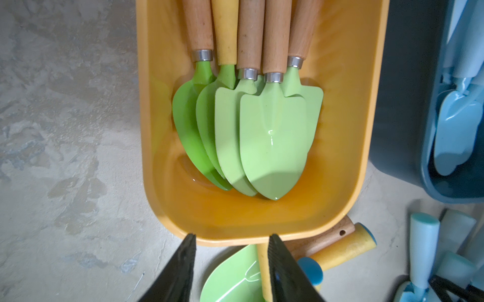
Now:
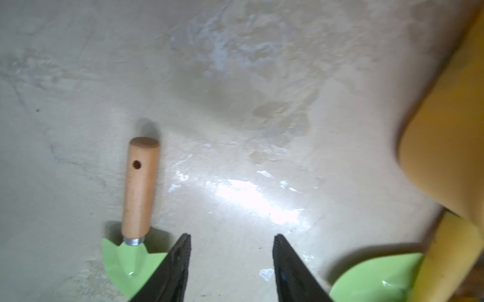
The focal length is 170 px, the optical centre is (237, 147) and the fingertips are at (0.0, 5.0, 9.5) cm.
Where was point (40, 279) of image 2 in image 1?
out of view
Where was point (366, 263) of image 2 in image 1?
[222, 264]
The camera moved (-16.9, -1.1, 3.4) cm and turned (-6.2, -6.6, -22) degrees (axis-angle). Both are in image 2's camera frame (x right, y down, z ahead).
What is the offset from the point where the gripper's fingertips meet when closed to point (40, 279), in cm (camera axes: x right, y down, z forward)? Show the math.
Match in image 1: out of view, so can't triangulate
Estimated depth: about 18.9 cm
Right of the camera: about -22.1 cm
Down from the camera: about 13.8 cm
Offset = (right, down, depth) - fingertips = (-22.1, 13.8, 18.9) - (0.0, 5.0, 9.5) = (-22.1, 8.8, 9.4) cm
Between the fingers? no
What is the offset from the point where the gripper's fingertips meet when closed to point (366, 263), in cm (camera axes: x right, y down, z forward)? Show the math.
Match in image 1: (222, 264)
Lens distortion: small
Corrected for the turn = (222, 264) rotated by (6.2, 6.6, 22) degrees = (205, 228)
Parallax in x = 205 - 366 = -161 px
Pixels from centre = 205 - 237 = -32 px
Depth = (focal length * move right - pixels from centre * move ahead) / parallax = (170 * (-16.9) - (-32) * 3.4) / (-161) = (-2873 - (-108.8)) / (-161) = -2764.2 / (-161) = 17.2 cm
Right of the camera: about 13.2 cm
Down from the camera: about 11.0 cm
Offset = (right, down, depth) - fingertips = (13.2, 11.0, 17.2) - (0.0, 5.0, 9.5) = (13.2, 6.0, 7.7) cm
Between the fingers? no
